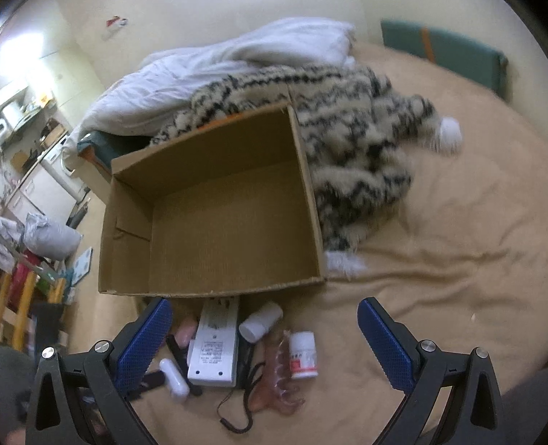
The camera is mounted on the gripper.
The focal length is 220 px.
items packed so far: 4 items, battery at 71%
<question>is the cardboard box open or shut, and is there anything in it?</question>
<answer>it's open and looks empty inside.</answer>
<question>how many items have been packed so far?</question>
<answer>4 items</answer>
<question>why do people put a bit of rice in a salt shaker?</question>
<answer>the rice soaks up moisture so the salt doesn't clump.</answer>
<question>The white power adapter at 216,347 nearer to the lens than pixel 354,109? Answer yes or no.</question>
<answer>yes</answer>
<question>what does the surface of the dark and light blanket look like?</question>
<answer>it looks chunky and fluffy, with mottled grey, black and whitish patches.</answer>
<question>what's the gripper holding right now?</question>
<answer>nothing, its jaws are open</answer>
